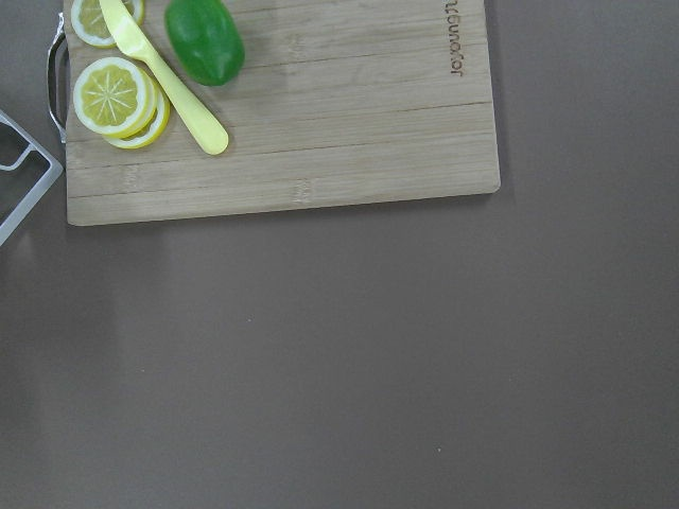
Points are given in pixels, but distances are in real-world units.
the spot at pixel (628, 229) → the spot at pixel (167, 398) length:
36.7 cm
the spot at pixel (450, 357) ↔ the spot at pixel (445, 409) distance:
3.8 cm
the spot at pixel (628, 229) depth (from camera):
35.8 cm
